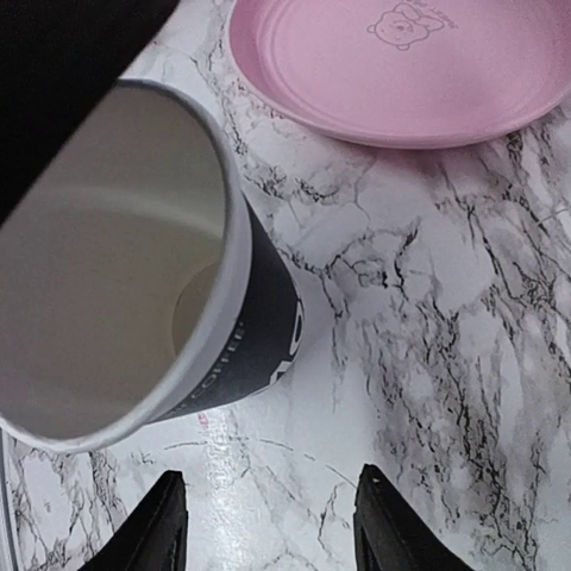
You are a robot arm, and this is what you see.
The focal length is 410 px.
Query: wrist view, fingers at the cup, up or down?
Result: Up.
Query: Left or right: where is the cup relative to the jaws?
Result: Left.
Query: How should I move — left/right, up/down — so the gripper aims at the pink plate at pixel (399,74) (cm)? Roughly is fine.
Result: Right: 7 cm and up: 10 cm.
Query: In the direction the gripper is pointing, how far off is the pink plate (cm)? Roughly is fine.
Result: Around 15 cm.
